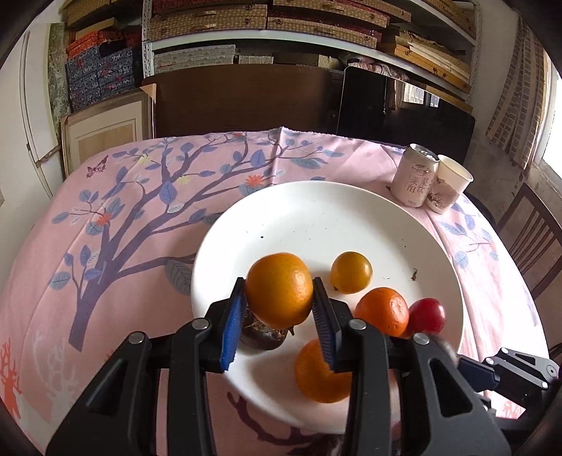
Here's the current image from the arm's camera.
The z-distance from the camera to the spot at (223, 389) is 12 centimetres.
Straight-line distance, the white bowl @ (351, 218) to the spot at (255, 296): 19 centimetres.
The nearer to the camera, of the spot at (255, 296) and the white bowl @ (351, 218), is the spot at (255, 296).
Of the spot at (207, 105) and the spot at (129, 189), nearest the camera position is the spot at (129, 189).
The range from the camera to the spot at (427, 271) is 20 centimetres.
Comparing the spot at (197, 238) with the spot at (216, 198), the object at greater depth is the spot at (216, 198).
